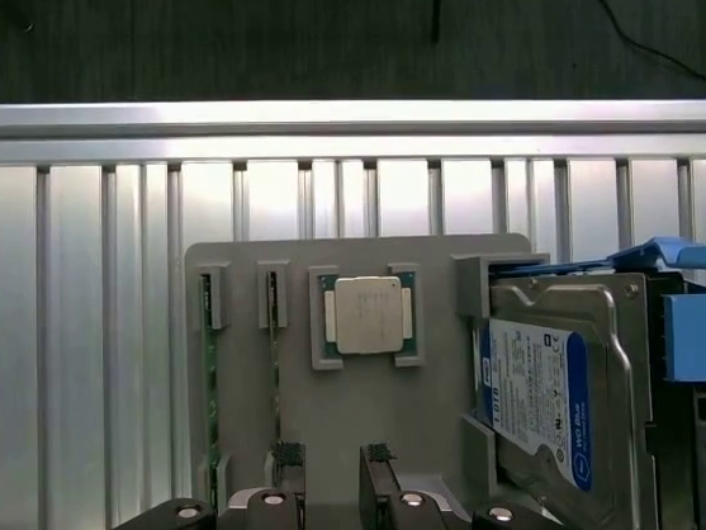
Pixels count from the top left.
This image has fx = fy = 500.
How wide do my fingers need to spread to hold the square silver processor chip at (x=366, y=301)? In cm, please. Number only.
3.8
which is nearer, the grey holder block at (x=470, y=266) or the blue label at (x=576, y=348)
blue label
